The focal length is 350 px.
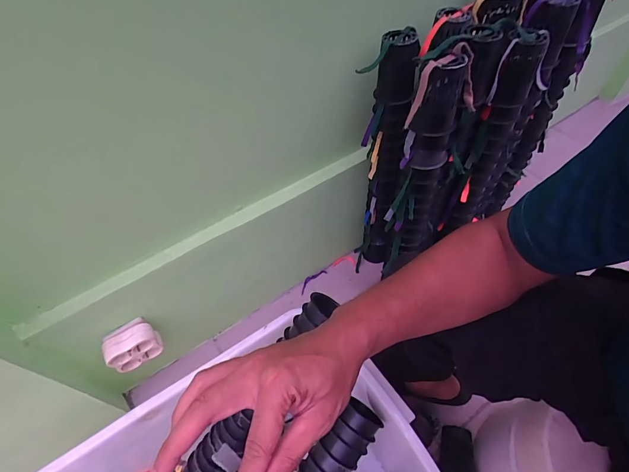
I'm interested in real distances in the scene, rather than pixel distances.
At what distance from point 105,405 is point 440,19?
0.992 m

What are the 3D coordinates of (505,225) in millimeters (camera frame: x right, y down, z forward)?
(202, -12, 366)

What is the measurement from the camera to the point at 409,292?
12.75 inches

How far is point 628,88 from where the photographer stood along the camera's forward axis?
4.428 ft

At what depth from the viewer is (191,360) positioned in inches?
36.12

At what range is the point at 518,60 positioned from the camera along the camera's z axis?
558mm

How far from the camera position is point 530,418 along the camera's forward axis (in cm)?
54.8

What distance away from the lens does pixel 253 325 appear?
3.164 ft

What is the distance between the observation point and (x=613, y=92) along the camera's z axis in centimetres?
136.3

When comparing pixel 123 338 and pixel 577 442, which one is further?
pixel 123 338

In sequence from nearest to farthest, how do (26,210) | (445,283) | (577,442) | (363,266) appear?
(445,283) → (577,442) → (26,210) → (363,266)

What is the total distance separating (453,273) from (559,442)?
36.1 centimetres

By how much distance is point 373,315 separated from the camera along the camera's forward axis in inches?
12.04

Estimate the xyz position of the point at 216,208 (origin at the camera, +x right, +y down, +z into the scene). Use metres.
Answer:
(-0.205, -0.058, 0.722)

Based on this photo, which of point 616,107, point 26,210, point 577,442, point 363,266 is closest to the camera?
point 577,442

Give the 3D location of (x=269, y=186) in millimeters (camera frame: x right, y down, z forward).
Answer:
(-98, -107, 747)

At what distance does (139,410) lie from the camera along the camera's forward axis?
1.771 ft

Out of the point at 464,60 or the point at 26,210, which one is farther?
the point at 26,210

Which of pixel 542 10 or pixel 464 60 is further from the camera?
pixel 542 10

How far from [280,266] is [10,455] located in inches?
24.80

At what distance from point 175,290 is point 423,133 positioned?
0.586 meters

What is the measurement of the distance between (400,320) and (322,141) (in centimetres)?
55.7

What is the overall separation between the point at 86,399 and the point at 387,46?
33.47 inches
